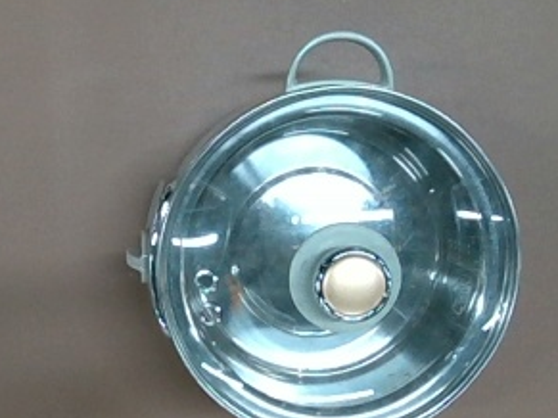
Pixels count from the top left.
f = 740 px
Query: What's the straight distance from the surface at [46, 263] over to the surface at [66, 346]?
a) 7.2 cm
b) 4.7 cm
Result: a
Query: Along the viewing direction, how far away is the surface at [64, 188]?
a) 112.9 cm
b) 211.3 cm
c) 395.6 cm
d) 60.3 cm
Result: d
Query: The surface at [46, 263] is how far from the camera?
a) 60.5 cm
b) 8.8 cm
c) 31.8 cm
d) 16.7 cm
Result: a
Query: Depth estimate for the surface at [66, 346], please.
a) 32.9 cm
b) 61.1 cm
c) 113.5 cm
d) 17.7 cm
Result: b
